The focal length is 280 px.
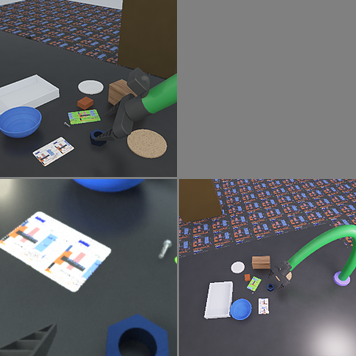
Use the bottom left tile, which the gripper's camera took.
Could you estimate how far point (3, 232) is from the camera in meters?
0.266

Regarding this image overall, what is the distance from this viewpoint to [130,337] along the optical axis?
19.9 centimetres

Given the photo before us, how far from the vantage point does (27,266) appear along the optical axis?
24.3cm

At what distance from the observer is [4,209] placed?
11.23 inches

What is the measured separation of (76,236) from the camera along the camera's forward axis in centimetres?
26.3
